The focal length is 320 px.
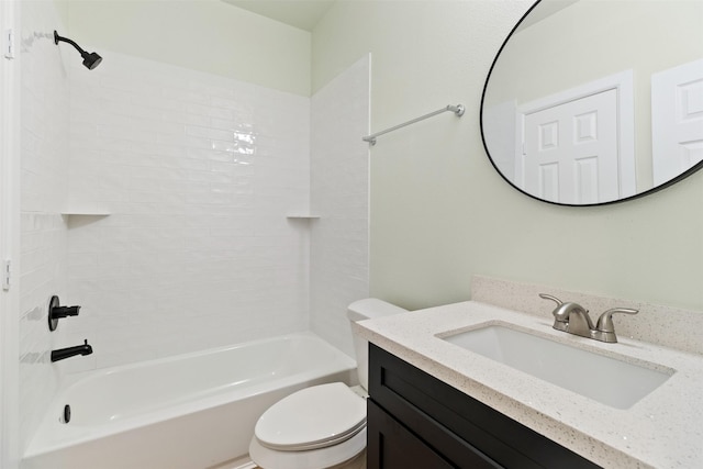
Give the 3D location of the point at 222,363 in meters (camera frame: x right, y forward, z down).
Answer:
(-0.87, 2.17, 0.87)

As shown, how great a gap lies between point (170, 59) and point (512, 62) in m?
2.02

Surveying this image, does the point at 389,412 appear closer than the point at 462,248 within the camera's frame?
Yes

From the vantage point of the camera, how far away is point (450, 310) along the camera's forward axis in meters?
1.08

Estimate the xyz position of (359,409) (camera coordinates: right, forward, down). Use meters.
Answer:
(0.03, 1.33, 0.72)

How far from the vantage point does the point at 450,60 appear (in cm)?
136

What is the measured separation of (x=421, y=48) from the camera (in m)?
1.51

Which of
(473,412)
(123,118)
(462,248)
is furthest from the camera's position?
(123,118)

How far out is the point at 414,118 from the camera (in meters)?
1.56

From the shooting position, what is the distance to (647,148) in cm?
81

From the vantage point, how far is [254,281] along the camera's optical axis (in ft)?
7.72

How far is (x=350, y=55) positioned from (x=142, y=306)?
2.06 m

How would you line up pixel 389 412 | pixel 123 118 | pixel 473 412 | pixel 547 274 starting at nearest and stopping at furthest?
pixel 473 412 < pixel 389 412 < pixel 547 274 < pixel 123 118

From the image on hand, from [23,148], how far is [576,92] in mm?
1754

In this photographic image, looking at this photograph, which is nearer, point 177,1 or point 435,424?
point 435,424

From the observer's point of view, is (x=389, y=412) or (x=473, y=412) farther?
(x=389, y=412)

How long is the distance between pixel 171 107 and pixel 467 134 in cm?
184

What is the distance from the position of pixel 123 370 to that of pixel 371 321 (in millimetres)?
1779

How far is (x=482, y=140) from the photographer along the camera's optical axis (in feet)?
4.01

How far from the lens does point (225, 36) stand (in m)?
2.22

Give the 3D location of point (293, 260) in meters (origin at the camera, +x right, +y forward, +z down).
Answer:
(-0.45, 2.50, 0.21)

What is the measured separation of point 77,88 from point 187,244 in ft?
3.43

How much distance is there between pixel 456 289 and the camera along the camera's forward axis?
1336 mm
